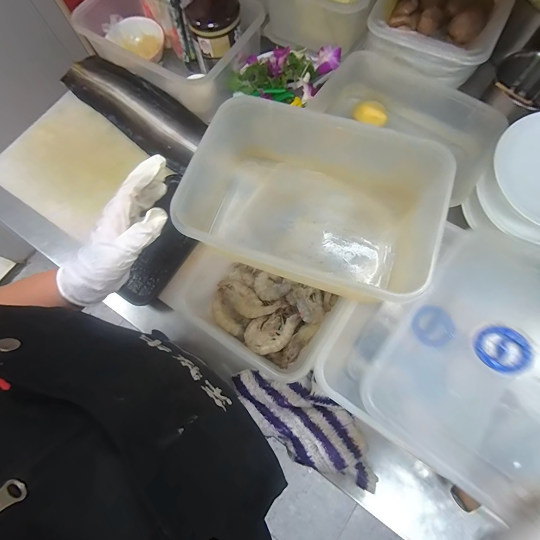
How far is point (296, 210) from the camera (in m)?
0.35
